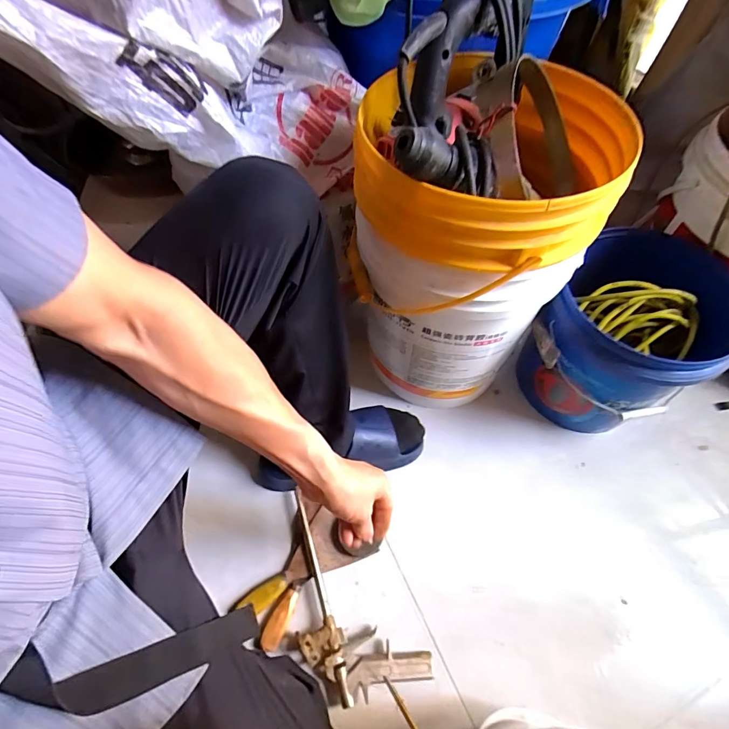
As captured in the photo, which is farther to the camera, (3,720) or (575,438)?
(575,438)

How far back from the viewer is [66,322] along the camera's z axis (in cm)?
26.4

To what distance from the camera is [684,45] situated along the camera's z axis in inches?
45.17

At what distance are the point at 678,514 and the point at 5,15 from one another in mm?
1047

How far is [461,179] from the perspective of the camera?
0.408 meters

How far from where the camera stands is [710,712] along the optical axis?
0.555 meters

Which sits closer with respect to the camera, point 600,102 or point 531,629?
point 600,102

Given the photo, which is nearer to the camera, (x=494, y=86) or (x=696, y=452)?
(x=494, y=86)

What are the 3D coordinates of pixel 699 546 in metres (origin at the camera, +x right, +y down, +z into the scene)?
(0.544, 0.296, 0.677)

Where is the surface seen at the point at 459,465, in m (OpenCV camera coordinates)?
(0.174, 0.185, 0.764)

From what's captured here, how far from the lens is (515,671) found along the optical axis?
0.583m

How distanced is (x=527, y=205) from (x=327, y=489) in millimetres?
343

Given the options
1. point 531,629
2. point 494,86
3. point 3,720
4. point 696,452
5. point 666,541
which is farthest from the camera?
point 696,452

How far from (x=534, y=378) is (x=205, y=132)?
0.610 m

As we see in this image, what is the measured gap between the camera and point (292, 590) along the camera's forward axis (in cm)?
61.1

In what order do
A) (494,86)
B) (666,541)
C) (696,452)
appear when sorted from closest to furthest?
(494,86), (666,541), (696,452)

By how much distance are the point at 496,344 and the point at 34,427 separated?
1.752ft

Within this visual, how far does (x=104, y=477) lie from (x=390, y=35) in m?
0.698

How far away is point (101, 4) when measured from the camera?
35.3 cm

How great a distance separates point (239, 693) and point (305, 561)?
238 millimetres

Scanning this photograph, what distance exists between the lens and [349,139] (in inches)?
25.09

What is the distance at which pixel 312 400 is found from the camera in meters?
0.558

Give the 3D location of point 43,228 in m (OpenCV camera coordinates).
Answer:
(-0.170, -0.072, 0.221)
